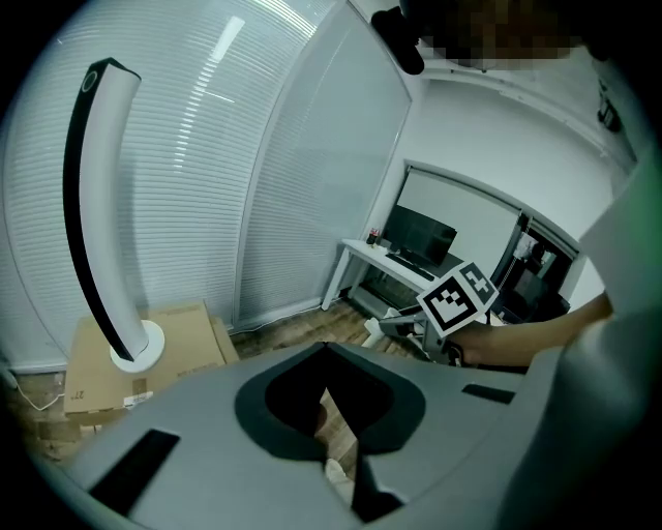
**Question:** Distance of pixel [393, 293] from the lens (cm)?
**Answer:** 239.4 cm.

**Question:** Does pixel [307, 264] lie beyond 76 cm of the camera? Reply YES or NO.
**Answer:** YES.

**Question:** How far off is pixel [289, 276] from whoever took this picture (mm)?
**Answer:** 1146 mm.

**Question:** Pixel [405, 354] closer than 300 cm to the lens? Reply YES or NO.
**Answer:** YES.

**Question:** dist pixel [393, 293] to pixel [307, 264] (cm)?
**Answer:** 174.4 cm.

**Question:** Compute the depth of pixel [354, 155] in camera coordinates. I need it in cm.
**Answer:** 98.1 cm.

